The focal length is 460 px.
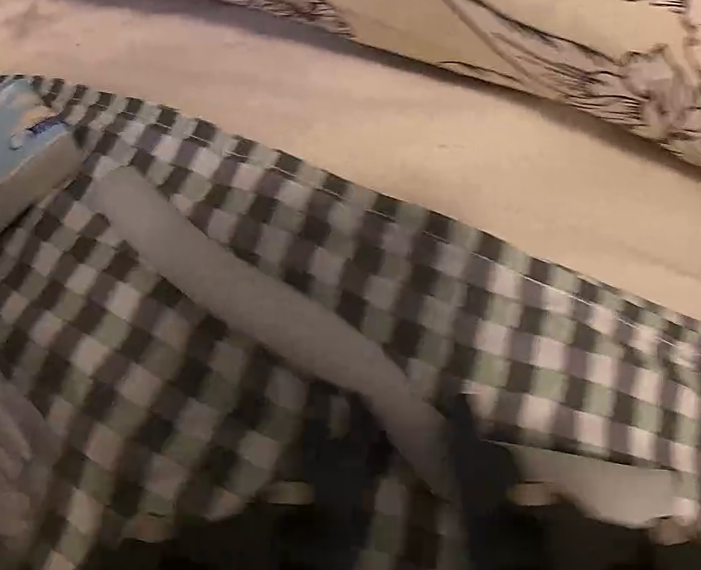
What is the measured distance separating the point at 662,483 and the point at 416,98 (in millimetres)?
181

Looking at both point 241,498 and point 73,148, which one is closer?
point 241,498

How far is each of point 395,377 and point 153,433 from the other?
0.067 m

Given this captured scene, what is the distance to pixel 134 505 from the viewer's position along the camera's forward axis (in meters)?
0.098

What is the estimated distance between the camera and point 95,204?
14.3 centimetres

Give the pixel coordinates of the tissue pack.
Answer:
(8,145)

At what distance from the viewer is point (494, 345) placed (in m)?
0.132

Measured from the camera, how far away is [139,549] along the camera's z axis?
68mm

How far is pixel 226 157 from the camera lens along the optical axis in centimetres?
15.8

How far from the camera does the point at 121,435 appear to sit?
0.350ft

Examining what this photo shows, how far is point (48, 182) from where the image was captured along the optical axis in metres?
0.141

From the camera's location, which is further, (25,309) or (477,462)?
(25,309)

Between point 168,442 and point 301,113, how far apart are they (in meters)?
0.135

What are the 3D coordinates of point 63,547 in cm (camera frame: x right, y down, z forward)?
(-7.8, 6.7, 8.9)

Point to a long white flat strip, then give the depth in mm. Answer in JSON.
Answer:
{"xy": [262, 294], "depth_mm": 128}

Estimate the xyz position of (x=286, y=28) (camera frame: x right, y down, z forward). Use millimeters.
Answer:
(-38, -136, 217)

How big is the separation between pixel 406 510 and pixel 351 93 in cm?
16.6

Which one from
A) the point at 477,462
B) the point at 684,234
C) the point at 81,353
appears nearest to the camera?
the point at 477,462

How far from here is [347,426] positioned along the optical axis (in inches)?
4.61
